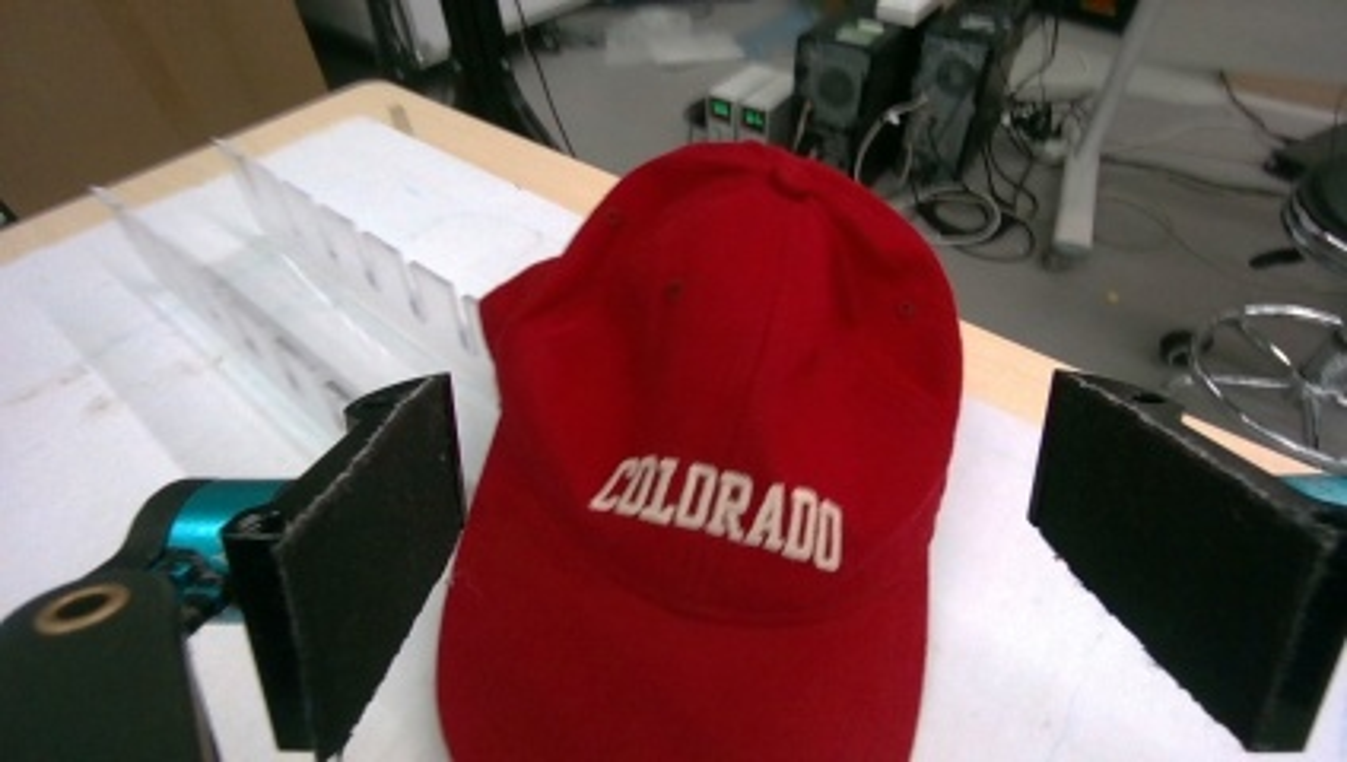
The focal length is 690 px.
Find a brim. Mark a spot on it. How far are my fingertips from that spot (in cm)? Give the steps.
Where the fingertips would meet: at (727, 432), depth: about 11.2 cm
Brim: at (586, 674), depth: about 21.8 cm
Forward = object depth - fingertip depth = 21.8 - 11.2 = 10.6 cm
Right of the fingertips: about -3.6 cm
Down from the fingertips: about 8.4 cm
Straight-line distance = sqrt(forward^2 + right^2 + down^2) = sqrt(10.6^2 + (-3.6)^2 + 8.4^2) = 14.0 cm
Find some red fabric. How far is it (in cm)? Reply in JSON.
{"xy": [725, 357], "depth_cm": 21.3}
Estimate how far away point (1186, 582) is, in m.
0.074
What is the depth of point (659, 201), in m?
0.252
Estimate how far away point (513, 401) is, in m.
0.234
